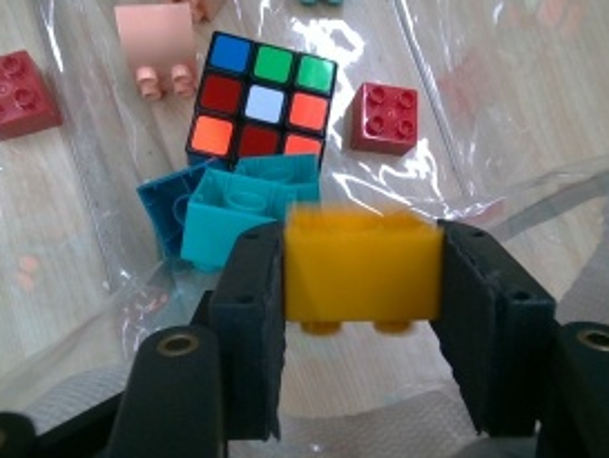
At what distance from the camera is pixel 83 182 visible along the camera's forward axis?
9.52 inches

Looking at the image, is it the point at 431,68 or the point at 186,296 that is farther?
the point at 431,68

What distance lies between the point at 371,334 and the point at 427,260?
0.168m

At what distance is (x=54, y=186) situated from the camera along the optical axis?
239 millimetres

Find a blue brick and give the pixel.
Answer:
(166, 204)

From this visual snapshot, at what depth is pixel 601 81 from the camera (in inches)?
12.04

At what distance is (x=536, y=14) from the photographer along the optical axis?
304 mm

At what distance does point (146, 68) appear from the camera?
226mm

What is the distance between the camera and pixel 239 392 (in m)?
0.073

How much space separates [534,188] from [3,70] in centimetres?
28.4

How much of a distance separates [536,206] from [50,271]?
0.265 m

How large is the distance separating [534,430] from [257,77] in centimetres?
17.0

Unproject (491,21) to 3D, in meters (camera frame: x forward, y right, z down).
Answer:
(0.297, 0.117, -0.130)

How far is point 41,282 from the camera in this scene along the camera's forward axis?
232 mm

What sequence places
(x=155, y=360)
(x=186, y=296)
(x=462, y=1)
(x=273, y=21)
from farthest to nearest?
(x=462, y=1) > (x=273, y=21) > (x=186, y=296) > (x=155, y=360)

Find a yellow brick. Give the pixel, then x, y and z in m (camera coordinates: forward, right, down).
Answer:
(362, 264), at (0.096, 0.012, 0.007)

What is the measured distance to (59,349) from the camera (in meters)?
0.229

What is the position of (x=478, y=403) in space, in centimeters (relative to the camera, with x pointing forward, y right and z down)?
(7.7, 2.8, 2.8)

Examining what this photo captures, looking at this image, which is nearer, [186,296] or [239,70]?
[239,70]
